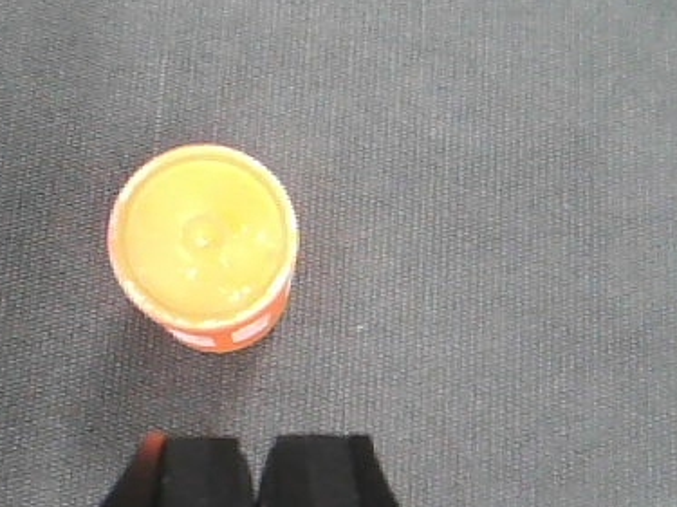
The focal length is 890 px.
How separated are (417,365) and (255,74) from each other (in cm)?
11.1

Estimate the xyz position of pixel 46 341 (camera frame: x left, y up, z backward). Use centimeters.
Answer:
(9.4, -2.9, -27.9)

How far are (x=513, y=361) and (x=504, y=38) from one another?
10.8 cm

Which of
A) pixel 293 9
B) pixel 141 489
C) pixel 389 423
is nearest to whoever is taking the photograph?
pixel 141 489

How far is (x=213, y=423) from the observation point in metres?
0.279

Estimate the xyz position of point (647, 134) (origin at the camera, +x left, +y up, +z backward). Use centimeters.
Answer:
(-10.0, 3.9, -30.5)

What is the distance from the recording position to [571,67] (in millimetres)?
307

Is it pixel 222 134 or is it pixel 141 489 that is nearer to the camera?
pixel 141 489

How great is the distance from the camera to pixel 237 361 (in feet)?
0.931

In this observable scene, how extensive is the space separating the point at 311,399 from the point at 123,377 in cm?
6.0

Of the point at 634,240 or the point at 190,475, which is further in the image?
the point at 634,240

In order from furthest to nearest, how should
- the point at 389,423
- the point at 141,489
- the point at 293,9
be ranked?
the point at 293,9 → the point at 389,423 → the point at 141,489

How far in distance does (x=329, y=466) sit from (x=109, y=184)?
207 mm

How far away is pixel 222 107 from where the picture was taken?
299 millimetres

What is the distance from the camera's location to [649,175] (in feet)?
0.991

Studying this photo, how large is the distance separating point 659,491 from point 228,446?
0.215 metres

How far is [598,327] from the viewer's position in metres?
0.293

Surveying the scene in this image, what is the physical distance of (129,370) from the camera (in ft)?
0.918

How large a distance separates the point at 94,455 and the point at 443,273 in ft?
0.410

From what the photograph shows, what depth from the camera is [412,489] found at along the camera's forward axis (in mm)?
282

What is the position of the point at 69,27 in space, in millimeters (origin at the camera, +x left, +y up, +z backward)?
(93, 78, -299)

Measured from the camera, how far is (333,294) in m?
0.290

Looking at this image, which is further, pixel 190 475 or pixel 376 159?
pixel 376 159
